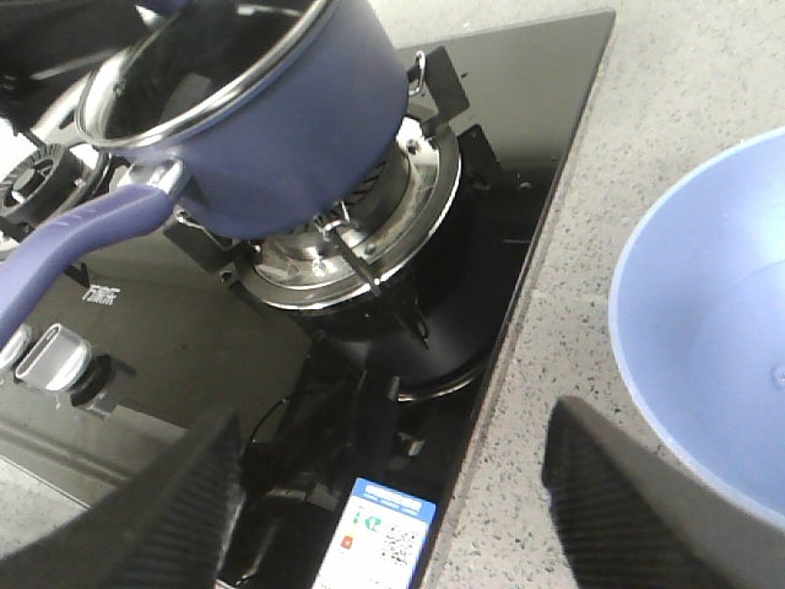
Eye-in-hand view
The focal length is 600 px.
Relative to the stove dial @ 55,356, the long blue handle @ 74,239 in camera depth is closer.
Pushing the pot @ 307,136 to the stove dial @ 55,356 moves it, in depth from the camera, farther
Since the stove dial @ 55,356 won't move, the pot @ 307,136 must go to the left in the image to meet it.
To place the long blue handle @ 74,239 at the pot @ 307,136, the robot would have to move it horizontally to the right in the image.
